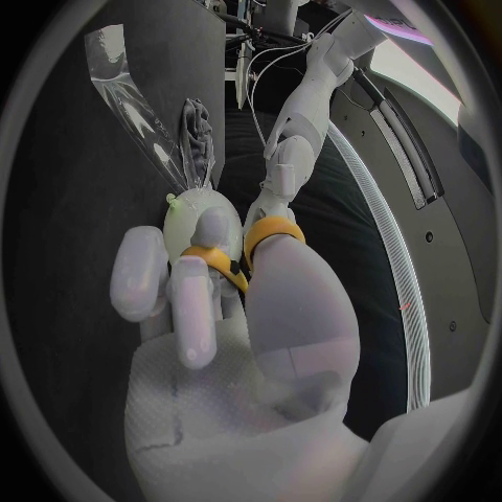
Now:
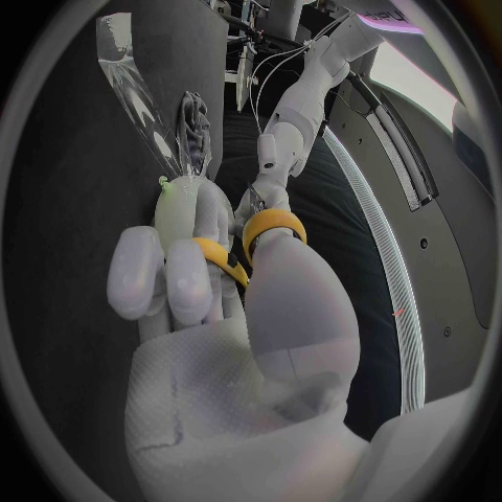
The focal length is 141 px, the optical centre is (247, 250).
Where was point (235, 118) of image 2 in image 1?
[236, 116]
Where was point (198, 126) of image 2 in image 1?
[200, 132]
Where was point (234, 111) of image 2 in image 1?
[235, 109]
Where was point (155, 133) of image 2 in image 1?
[156, 145]
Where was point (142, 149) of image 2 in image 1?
[146, 166]
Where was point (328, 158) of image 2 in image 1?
[331, 152]
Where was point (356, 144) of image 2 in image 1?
[359, 137]
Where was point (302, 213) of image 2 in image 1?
[307, 210]
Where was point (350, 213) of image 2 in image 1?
[355, 208]
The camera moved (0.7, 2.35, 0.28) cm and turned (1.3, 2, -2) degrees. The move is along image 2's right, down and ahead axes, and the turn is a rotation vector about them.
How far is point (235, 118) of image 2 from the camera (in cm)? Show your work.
In image 1: (236, 116)
Lens distortion: too large to triangulate
Depth ≈ 195.8 cm
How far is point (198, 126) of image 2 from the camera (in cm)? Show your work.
In image 1: (200, 132)
Lens distortion: too large to triangulate
Depth ≈ 32.1 cm
